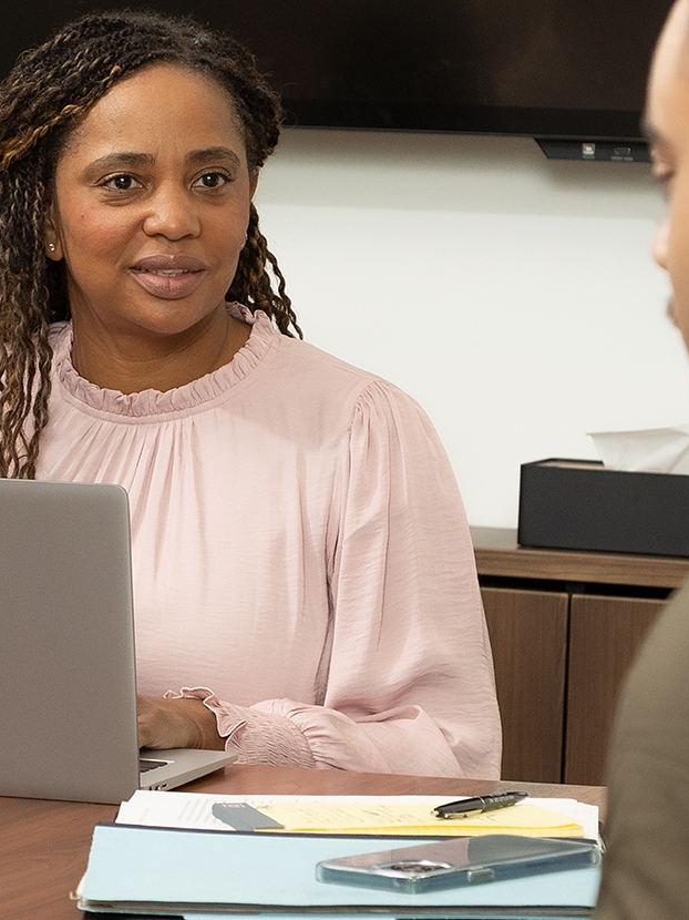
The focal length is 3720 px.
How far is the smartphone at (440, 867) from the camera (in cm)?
248.1
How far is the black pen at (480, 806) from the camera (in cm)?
265.9
